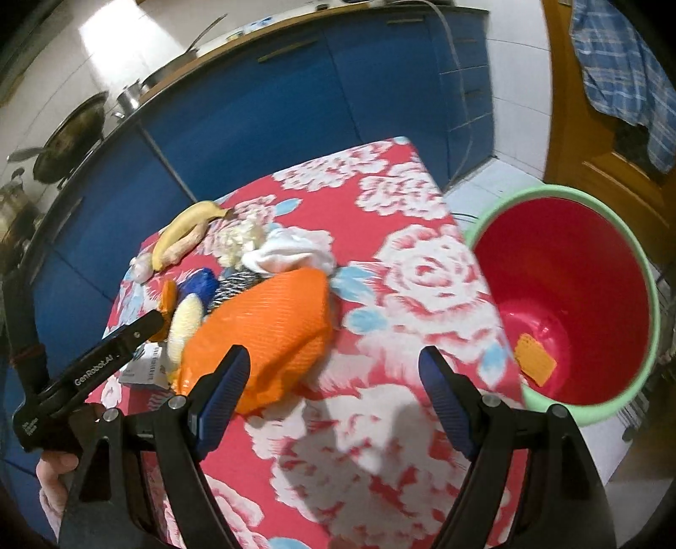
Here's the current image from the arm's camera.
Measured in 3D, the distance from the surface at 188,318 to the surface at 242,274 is 65 millimetres.
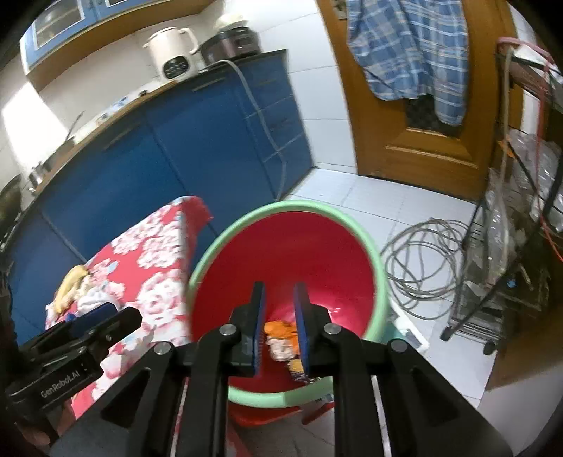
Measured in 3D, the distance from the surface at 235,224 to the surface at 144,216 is 541 millimetres.
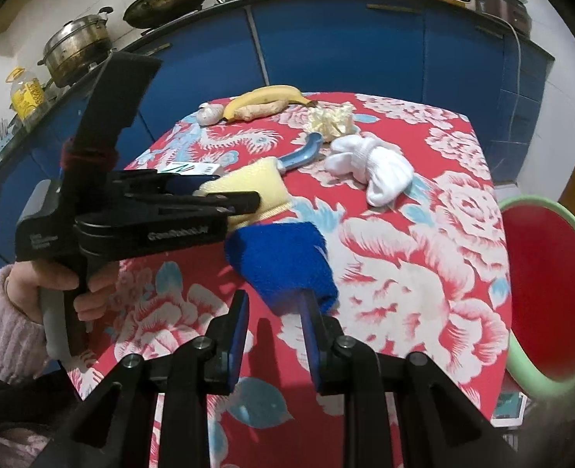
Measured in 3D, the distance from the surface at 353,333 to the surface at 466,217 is 147 millimetres.
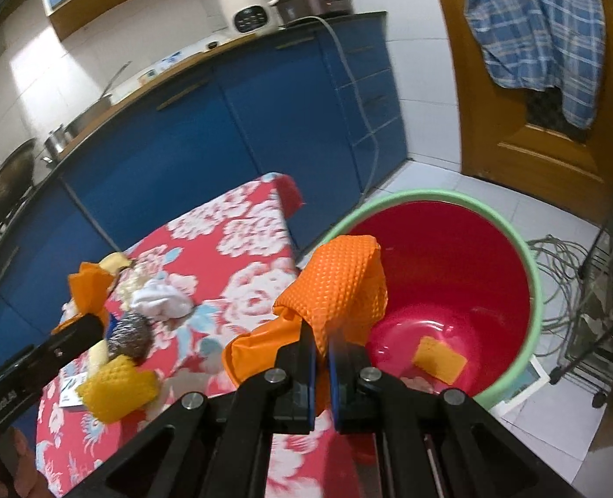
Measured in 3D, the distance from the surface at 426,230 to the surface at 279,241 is 179 millimetres.
